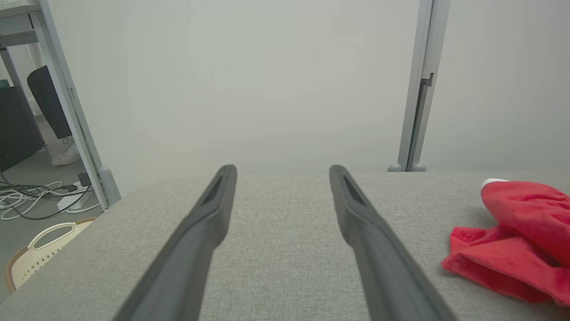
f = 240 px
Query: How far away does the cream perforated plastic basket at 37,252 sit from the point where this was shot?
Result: 24.8 in.
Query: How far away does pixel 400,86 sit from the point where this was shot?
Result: 24.4 in.
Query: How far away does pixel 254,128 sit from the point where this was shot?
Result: 27.8 in.
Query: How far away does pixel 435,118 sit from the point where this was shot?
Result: 25.4 in.
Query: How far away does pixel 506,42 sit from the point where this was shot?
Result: 21.6 in.
